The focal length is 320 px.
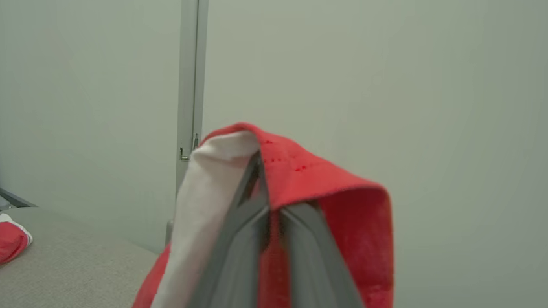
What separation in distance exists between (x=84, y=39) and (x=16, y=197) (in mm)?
701

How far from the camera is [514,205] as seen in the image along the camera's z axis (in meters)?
0.524

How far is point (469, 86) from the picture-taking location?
0.508m

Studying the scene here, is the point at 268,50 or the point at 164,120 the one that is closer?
the point at 268,50

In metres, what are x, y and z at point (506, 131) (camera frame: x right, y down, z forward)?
(0.361, -0.035, 0.504)

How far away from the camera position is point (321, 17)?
573 mm

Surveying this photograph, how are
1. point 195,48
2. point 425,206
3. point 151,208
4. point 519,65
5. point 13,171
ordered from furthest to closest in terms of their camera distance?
point 13,171
point 151,208
point 195,48
point 425,206
point 519,65

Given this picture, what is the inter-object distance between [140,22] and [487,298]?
901 mm

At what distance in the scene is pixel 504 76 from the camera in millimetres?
487

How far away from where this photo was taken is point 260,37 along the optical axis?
63.1 cm

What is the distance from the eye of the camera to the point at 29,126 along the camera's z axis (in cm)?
99.5

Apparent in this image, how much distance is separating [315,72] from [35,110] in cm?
90.3

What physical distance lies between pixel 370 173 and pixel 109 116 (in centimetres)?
67.3

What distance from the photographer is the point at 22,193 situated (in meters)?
1.100

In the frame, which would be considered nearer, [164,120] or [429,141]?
[429,141]

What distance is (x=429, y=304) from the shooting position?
620 millimetres

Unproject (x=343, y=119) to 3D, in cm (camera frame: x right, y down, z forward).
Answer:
(13.0, -6.5, 60.4)

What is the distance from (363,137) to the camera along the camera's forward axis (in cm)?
59.7

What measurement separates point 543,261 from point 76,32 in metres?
1.122

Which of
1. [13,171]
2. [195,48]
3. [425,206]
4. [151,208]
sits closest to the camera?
[425,206]

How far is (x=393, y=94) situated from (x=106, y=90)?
70.3cm

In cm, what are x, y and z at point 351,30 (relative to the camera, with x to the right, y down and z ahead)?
(13.7, -21.9, 55.9)

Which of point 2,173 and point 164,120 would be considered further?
point 2,173
